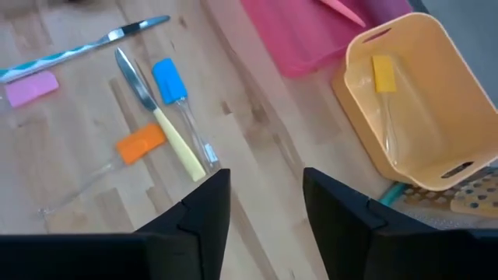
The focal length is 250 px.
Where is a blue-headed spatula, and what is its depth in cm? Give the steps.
Position in the image: (168, 78)
Edges: (159, 62), (209, 169)
Size in the image = sqrt((209 - 159)^2 + (169 - 62)^2) = 118 px
Real size ≈ 16.2 cm
Depth = focal length * real size / size in the image = 250 * 16.2 / 118 = 34.3 cm
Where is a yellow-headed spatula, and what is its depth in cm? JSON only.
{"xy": [383, 74], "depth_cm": 37.6}
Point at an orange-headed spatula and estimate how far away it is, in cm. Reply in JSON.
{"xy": [140, 144], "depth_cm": 32.2}
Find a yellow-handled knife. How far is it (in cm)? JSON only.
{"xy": [178, 148], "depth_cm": 32.5}
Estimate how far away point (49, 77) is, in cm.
32.7
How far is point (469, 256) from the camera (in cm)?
3.8
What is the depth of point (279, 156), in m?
0.34
